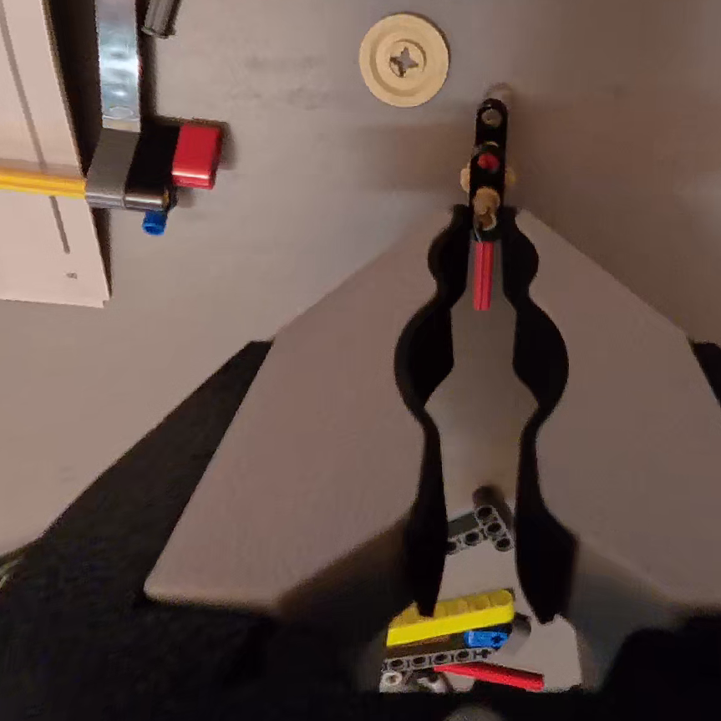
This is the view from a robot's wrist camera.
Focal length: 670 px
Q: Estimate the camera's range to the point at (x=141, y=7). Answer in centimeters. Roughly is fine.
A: Looks like 15 cm.
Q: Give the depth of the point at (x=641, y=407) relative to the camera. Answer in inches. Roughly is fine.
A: Depth: 3 in.
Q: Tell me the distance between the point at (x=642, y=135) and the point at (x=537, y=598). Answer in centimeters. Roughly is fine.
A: It comes to 13 cm.
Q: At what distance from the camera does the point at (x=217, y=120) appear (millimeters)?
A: Its depth is about 163 mm.
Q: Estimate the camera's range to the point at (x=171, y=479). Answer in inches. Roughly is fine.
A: About 3 in.
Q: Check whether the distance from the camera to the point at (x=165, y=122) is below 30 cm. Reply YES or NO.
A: YES
